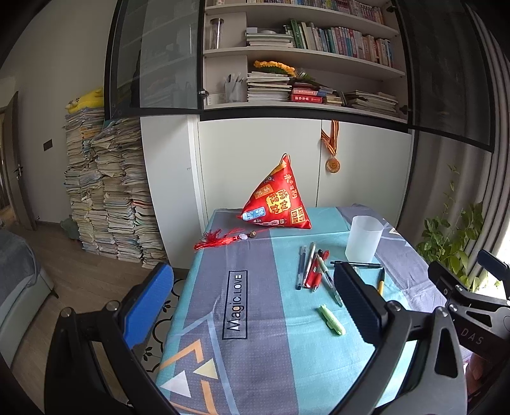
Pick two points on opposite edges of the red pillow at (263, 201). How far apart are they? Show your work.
Actual size ≈ 15.3 cm
Opposite edges: (243, 208), (297, 191)
Size in pixels = √((297 − 243)² + (208 − 191)²) = 57 px
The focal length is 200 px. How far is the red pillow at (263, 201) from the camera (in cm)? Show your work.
Distance from the camera = focal length × actual size / size in pixels = 200 × 15.3 / 57 = 53.7 cm
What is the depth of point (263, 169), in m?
0.822
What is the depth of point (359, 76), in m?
0.844
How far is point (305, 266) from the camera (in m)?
0.402
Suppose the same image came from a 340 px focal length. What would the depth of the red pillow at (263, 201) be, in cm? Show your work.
Distance from the camera = focal length × actual size / size in pixels = 340 × 15.3 / 57 = 91.3 cm
